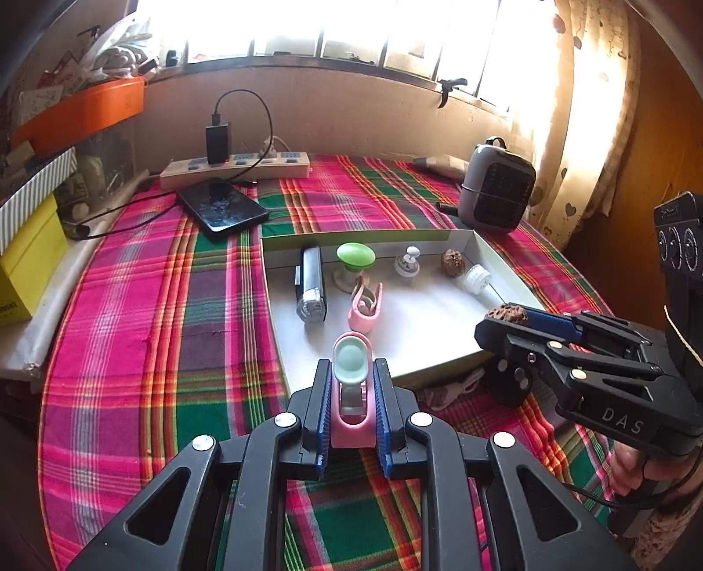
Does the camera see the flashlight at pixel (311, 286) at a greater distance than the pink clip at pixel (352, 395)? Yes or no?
yes
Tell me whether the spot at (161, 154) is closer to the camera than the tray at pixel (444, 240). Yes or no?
no
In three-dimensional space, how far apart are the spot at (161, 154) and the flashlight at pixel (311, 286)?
510 millimeters
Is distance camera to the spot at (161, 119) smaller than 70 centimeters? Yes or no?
yes
